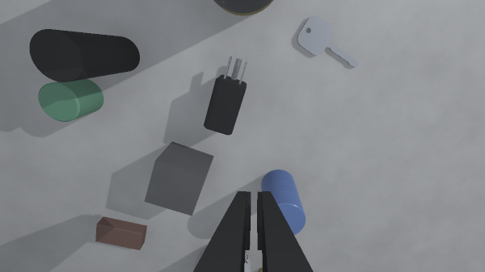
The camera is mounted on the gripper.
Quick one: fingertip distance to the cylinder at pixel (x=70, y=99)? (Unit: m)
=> around 0.166 meters
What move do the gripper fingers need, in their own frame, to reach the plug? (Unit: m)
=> 0.022 meters left; 0.039 meters up; 0.078 meters forward
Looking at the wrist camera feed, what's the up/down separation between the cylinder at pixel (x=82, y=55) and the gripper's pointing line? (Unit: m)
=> 0.073 meters up
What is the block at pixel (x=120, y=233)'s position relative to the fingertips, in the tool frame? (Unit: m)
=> 0.146 meters left; 0.110 meters down; 0.096 meters forward
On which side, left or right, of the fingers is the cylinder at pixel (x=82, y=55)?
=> left
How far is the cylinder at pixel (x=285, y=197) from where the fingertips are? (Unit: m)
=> around 0.078 meters
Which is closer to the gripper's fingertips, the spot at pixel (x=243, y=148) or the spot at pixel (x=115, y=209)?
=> the spot at pixel (x=243, y=148)
